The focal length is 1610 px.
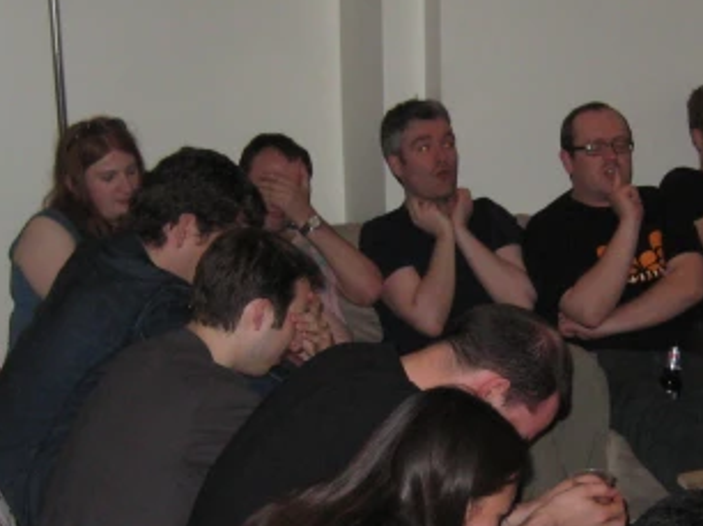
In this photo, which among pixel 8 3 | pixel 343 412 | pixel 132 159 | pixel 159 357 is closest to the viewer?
pixel 343 412

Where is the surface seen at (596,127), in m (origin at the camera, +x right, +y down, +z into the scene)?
(0.66, -0.37, 4.34)

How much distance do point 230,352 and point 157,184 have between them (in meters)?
0.58

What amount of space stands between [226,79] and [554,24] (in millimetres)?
1049

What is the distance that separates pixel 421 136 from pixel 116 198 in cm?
82

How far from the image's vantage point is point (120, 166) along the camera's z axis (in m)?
4.18

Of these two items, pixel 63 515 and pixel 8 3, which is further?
pixel 8 3

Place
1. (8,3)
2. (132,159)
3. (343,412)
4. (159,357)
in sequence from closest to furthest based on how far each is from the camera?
(343,412) < (159,357) < (132,159) < (8,3)

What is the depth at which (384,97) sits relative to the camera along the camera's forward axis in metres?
5.09

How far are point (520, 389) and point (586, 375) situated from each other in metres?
1.42

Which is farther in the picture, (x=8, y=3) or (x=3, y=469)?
(x=8, y=3)

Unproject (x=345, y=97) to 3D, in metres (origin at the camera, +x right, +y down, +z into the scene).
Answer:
(-0.01, -0.53, 5.26)

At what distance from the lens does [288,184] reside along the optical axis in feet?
14.4

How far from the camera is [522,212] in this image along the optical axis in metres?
5.09

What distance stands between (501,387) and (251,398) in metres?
0.49

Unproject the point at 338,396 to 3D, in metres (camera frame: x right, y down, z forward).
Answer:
(-0.02, 0.21, 2.50)

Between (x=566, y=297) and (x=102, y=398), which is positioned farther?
(x=566, y=297)

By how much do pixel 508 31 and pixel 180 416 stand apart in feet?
8.19

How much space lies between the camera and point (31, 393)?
3.24 m

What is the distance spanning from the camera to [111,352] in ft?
10.8

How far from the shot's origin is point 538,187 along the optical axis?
5.11m

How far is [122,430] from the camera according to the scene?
9.26 feet

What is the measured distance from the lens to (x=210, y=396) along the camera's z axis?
2851 millimetres
